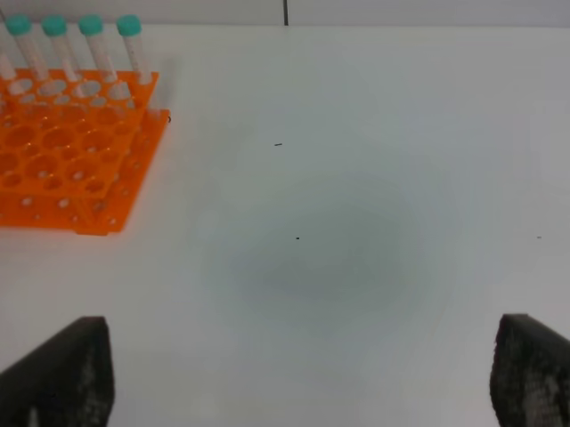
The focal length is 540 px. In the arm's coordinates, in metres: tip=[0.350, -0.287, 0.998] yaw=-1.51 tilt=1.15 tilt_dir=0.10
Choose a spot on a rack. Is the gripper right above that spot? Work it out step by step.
Rack: pixel (62, 151)
Spot straight below the gripper: below the image
Error right in the image ≈ -0.200 m
Error up in the image ≈ 0.305 m
Image right, in the arm's axes = (cos(yaw), sin(yaw)) = (cos(-1.51), sin(-1.51)) = (0.061, -0.998)
Image up, in the arm's axes = (-sin(yaw), cos(yaw)) = (0.998, 0.061)
Move = error right × image right + error up × image up = -0.200 × (0.061, -0.998) + 0.305 × (0.998, 0.061) = (0.292, 0.218) m
Goal = tip + move = (0.350, -0.287) + (0.292, 0.218) = (0.642, -0.069) m
Distance to move = √(0.292² + 0.218²) = 0.364 m
Lined up (within 0.02 m)? 0.364 ≥ 0.02, so no
